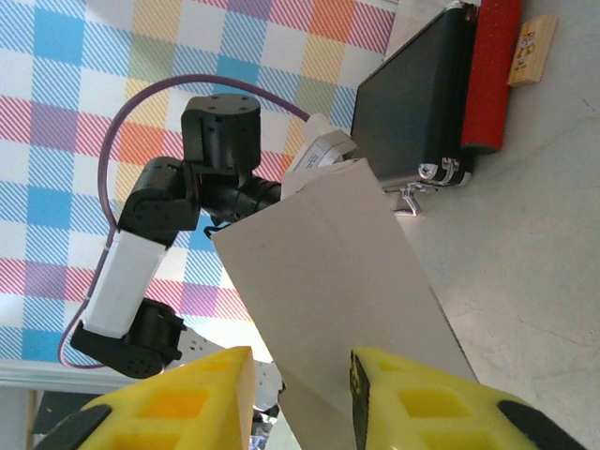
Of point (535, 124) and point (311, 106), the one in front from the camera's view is point (535, 124).
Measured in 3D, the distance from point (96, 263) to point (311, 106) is 613 millimetres.
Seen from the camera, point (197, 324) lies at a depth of 919 millimetres.
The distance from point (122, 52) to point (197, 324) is 632 millimetres.
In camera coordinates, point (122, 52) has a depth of 738 millimetres.
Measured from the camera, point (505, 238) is 363 millimetres away.
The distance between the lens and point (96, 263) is 849 millimetres.
